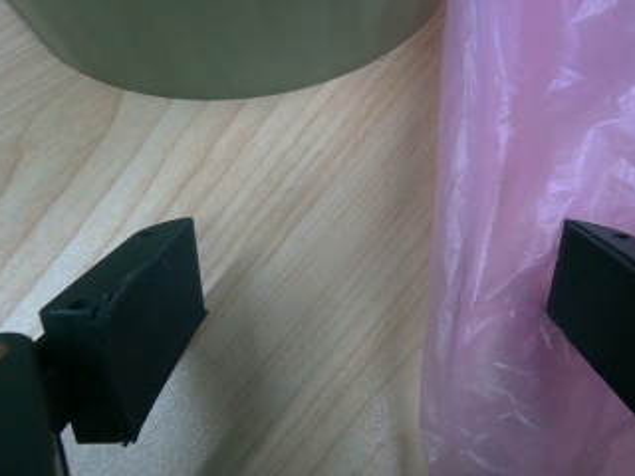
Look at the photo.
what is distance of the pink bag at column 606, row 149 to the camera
108 millimetres.
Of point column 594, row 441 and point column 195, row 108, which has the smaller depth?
Point column 594, row 441.
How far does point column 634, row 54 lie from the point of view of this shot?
126 millimetres.
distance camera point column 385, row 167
119 millimetres.
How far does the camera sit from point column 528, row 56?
123 millimetres.
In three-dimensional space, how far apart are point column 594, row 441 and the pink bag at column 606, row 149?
72 millimetres.
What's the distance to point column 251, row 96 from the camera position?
131 millimetres.
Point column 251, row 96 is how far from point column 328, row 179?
38 millimetres.
